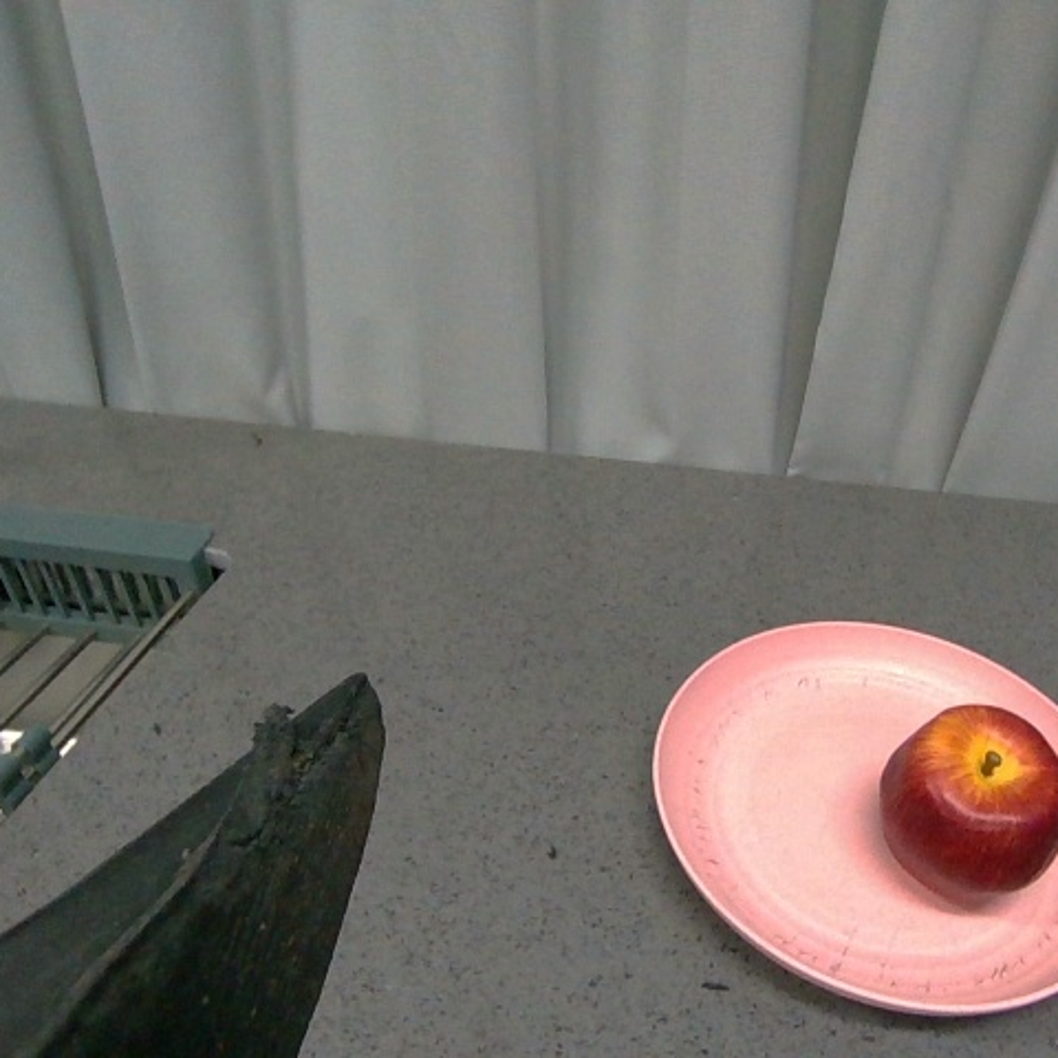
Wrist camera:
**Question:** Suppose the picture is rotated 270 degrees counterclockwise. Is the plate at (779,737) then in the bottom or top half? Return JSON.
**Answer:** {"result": "bottom"}

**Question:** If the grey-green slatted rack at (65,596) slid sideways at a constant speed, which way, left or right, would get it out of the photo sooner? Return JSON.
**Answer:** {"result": "left"}

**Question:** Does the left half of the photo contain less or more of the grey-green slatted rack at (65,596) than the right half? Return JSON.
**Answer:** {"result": "more"}

